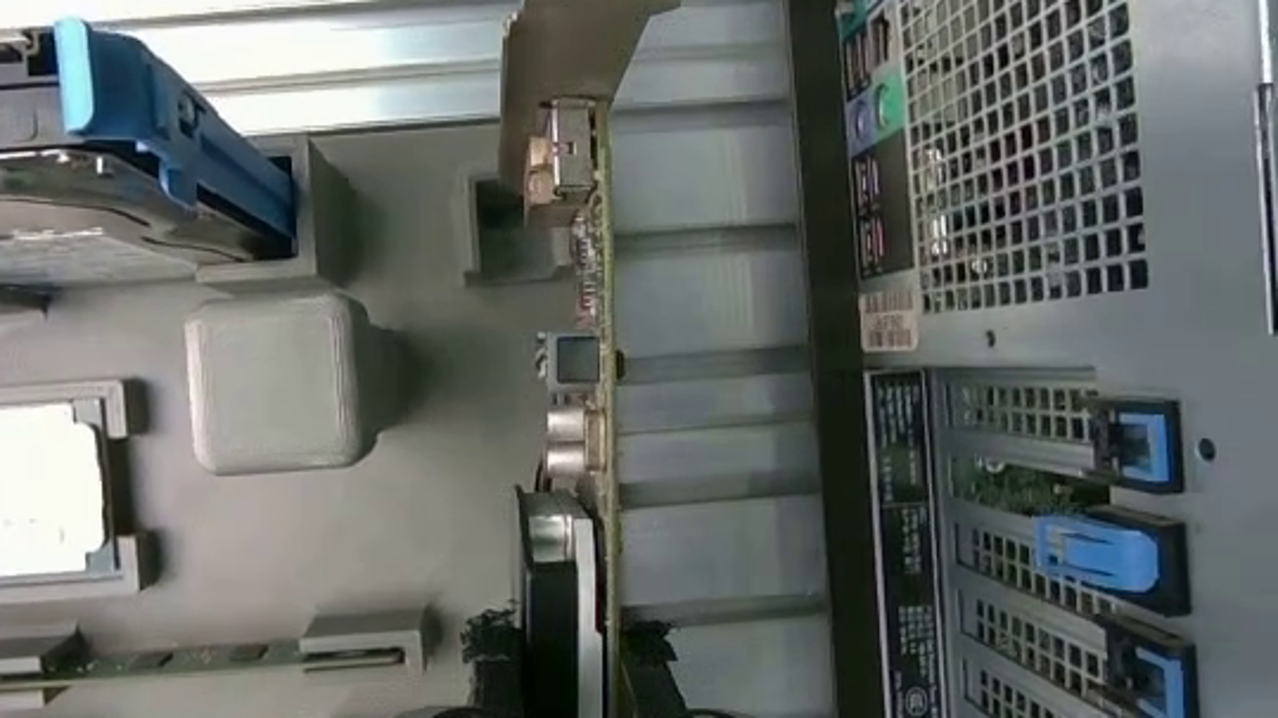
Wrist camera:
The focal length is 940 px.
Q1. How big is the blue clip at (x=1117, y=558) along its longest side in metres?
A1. ~0.023 metres

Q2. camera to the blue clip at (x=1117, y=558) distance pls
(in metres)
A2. ~0.161 metres

